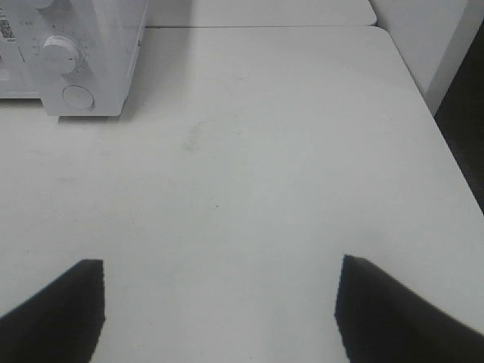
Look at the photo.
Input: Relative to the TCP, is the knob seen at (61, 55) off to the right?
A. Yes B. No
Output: B
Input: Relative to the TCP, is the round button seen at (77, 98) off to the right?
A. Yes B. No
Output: B
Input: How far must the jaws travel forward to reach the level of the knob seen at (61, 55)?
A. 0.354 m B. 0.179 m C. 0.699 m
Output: A
